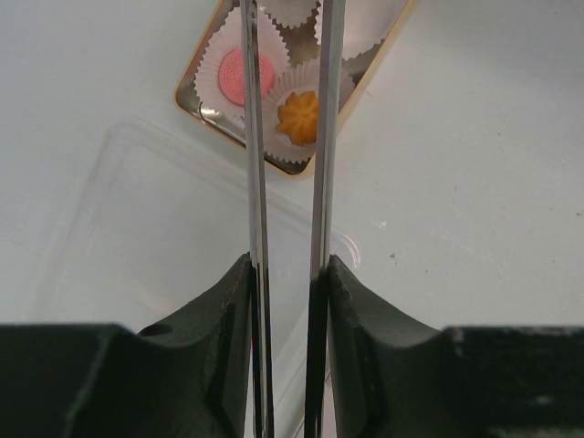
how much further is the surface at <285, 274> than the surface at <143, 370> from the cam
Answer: approximately 26.5 centimetres
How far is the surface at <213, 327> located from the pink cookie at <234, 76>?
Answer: approximately 24.5 centimetres
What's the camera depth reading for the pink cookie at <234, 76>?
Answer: approximately 27.8 centimetres
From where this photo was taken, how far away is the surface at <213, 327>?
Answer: approximately 7.7 centimetres
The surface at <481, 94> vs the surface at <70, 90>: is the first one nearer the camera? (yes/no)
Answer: yes
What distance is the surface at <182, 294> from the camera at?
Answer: approximately 32.7 centimetres
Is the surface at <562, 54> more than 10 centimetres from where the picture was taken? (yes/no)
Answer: yes
